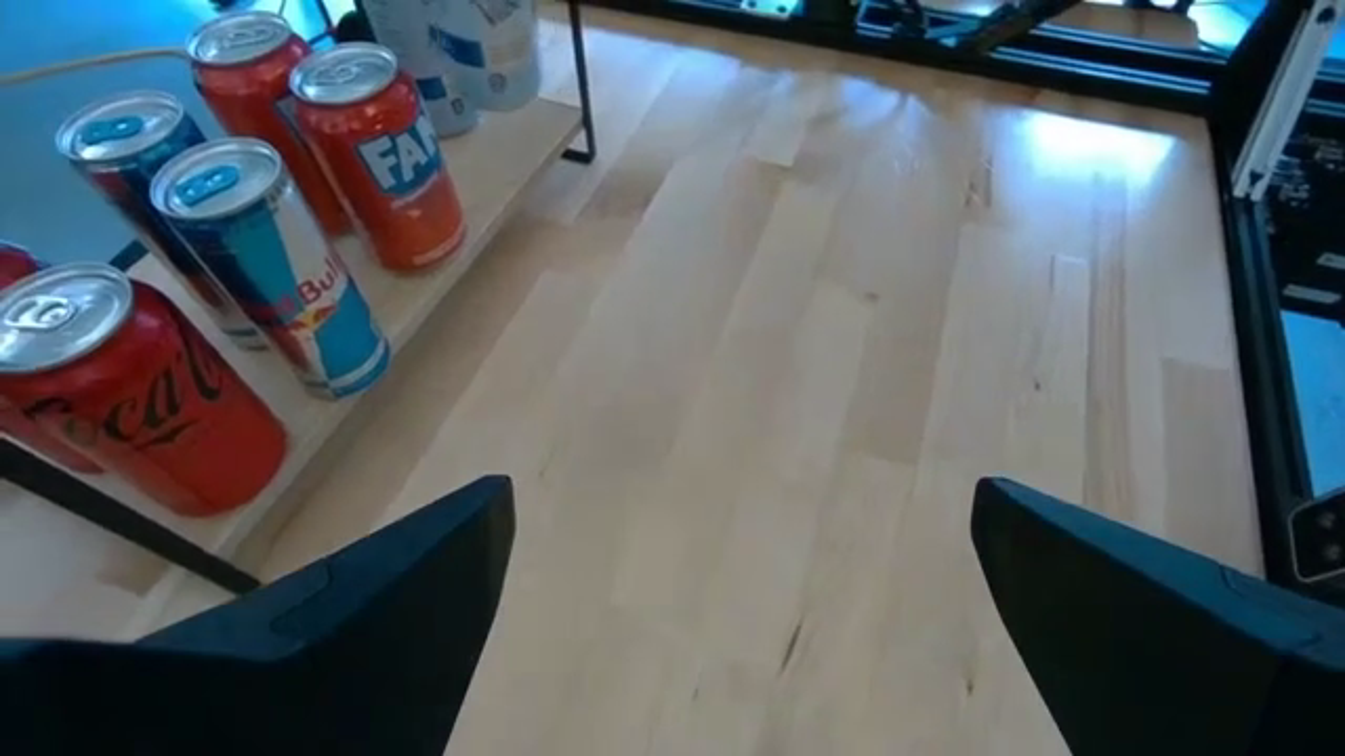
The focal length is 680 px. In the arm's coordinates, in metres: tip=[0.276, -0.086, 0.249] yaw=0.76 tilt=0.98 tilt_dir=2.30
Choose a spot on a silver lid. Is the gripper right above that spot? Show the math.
Silver lid: pixel (68, 305)
Where the gripper would land: (683, 750)
Gap right in the image ≈ -0.242 m
Gap up in the image ≈ 0.129 m
Image right, in the arm's axes = (cos(yaw), sin(yaw)) = (cos(0.76), sin(0.76)) = (0.725, 0.689)
Image up, in the arm's axes = (-sin(yaw), cos(yaw)) = (-0.689, 0.725)
Move = gap right × image right + gap up × image up = -0.242 × (0.725, 0.689) + 0.129 × (-0.689, 0.725) = (-0.264, -0.073) m
Goal = tip + move = (0.276, -0.086) + (-0.264, -0.073) = (0.012, -0.159) m
Length of the move = √((-0.264)² + (-0.073)²) = 0.274 m
Lined up (within 0.02 m)? 0.274 ≥ 0.02, so no
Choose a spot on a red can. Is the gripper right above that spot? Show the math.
Red can: pixel (362, 118)
Where the gripper would land: (683, 750)
Gap right in the image ≈ -0.167 m
Gap up in the image ≈ 0.262 m
Image right, in the arm's axes = (cos(yaw), sin(yaw)) = (cos(0.76), sin(0.76)) = (0.725, 0.689)
Image up, in the arm's axes = (-sin(yaw), cos(yaw)) = (-0.689, 0.725)
Move = gap right × image right + gap up × image up = -0.167 × (0.725, 0.689) + 0.262 × (-0.689, 0.725) = (-0.302, 0.075) m
Goal = tip + move = (0.276, -0.086) + (-0.302, 0.075) = (-0.026, -0.011) m
Length of the move = √((-0.302)² + 0.075²) = 0.311 m
Lined up (within 0.02 m)? 0.311 ≥ 0.02, so no
